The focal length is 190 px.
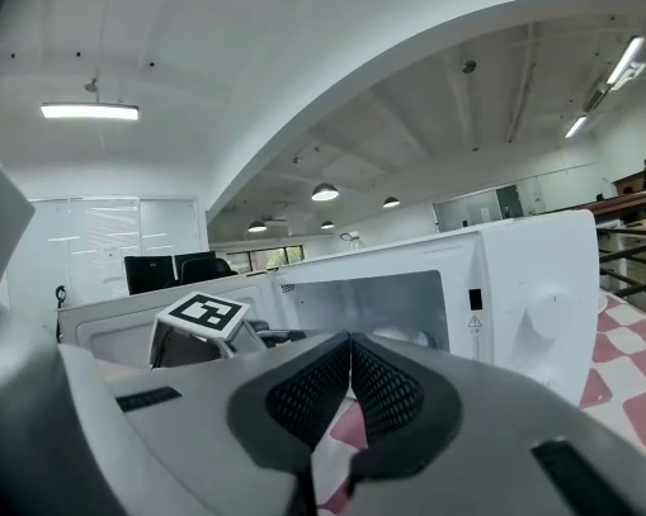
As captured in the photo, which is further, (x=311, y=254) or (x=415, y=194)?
(x=311, y=254)

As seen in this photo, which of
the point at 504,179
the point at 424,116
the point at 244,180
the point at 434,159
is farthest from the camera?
the point at 434,159

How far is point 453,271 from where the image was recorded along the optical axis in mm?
163

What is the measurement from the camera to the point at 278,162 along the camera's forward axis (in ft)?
12.702

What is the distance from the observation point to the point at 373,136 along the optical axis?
3595 millimetres

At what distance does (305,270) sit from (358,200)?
20.223ft

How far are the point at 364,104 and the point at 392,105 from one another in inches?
21.57

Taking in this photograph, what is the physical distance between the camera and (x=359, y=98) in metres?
2.479

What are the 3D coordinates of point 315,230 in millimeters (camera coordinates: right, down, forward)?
(-253, -889, 6090)

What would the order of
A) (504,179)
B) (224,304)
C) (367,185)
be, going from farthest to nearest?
(367,185)
(504,179)
(224,304)

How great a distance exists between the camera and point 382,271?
21.7cm

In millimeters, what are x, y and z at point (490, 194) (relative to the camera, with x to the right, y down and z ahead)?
(4636, -1743, 3934)

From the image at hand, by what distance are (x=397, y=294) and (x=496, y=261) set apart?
1.228 ft

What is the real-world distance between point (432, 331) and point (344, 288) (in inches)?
9.78

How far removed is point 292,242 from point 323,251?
3.286ft

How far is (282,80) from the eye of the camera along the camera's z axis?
143.0 centimetres

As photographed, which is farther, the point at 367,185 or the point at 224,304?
the point at 367,185

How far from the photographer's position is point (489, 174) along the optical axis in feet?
12.112

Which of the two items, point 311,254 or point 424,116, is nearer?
point 424,116

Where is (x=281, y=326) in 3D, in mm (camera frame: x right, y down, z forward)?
(-79, 127, 352)

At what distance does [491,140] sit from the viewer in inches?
132.68

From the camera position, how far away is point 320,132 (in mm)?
3255

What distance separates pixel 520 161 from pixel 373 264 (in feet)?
20.844
